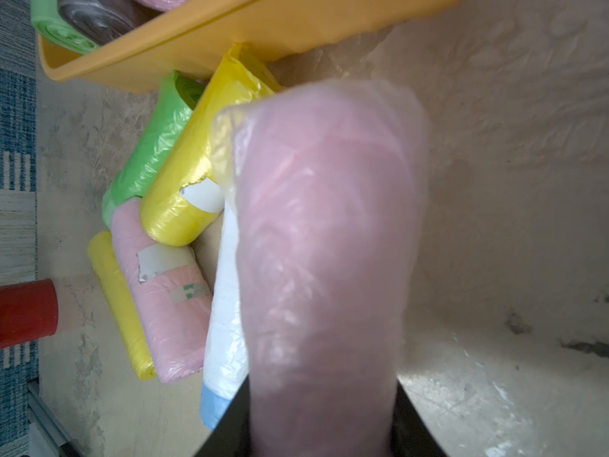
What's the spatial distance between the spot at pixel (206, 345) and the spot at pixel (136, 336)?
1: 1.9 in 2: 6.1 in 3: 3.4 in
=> 3
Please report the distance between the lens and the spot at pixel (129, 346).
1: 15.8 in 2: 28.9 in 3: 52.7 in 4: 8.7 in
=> 4
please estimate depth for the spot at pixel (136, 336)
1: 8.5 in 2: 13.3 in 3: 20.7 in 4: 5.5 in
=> 1
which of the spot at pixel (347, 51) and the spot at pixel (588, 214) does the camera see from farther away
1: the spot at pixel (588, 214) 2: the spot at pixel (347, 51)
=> 2
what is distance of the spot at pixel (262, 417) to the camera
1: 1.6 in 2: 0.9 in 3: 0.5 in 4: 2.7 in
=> 4
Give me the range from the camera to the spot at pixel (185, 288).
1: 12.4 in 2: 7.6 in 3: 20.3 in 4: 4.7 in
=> 2
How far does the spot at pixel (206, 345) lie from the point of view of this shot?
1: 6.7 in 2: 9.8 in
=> 1
